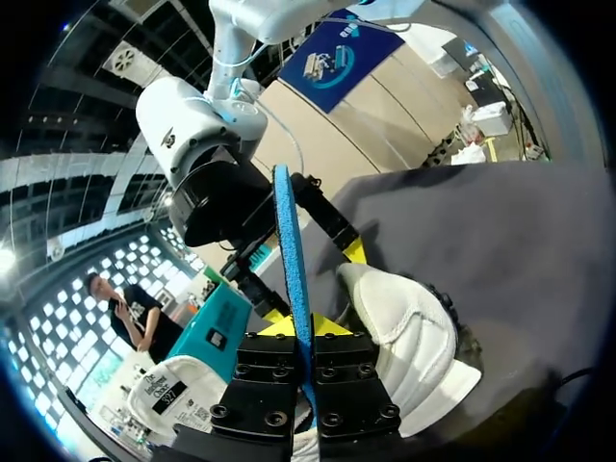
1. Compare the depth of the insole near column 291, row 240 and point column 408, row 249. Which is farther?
point column 408, row 249
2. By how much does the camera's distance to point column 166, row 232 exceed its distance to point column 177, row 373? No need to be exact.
5825 mm
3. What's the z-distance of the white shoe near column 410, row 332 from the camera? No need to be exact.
85 mm
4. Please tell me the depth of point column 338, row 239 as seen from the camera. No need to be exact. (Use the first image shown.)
167 mm
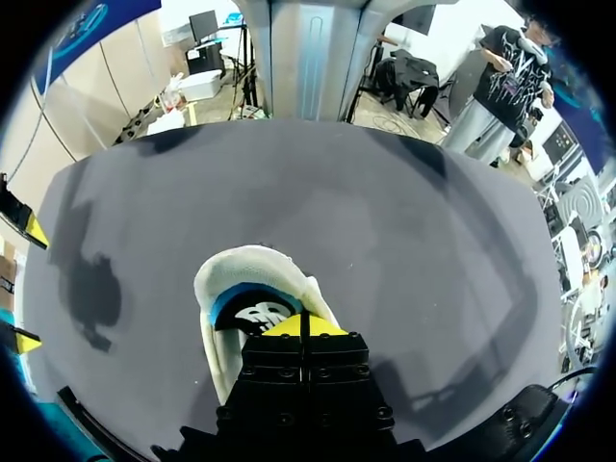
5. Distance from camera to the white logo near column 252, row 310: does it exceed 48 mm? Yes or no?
yes
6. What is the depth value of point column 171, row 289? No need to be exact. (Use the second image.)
175 mm
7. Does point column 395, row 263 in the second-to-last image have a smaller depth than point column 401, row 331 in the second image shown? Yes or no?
no
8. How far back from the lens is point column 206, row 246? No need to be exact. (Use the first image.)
2353 mm
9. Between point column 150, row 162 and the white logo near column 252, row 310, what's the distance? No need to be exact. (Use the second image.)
301 mm
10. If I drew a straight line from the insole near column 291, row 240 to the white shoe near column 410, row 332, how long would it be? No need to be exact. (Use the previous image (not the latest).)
78 mm
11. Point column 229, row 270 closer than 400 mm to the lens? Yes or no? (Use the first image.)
yes
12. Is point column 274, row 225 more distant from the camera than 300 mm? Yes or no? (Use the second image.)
no
